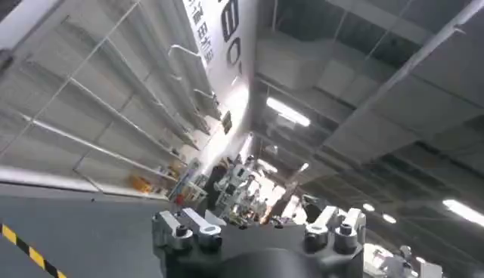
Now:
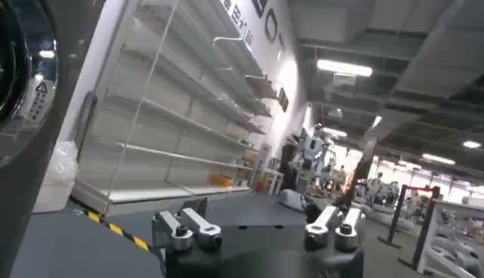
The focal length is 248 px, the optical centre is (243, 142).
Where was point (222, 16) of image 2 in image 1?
[186, 27]
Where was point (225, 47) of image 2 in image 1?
[181, 57]
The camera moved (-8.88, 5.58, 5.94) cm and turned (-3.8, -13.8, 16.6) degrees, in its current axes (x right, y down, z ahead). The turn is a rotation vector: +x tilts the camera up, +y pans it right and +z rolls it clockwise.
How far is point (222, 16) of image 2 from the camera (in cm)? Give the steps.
In image 1: (186, 27)
Lens distortion: small
With the camera's turn undone = (186, 27) rotated by (3.8, 13.8, -16.6) degrees = (213, 24)
Shift in x = 213 − 222 = -9 px, too small to triangulate
Depth ≈ 201.5 cm
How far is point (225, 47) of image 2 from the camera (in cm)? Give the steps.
In image 1: (181, 57)
Lens distortion: small
With the camera's turn undone = (181, 57) rotated by (3.8, 13.8, -16.6) degrees = (217, 55)
Shift in x = 217 − 225 = -8 px, too small to triangulate
Depth ≈ 246.0 cm
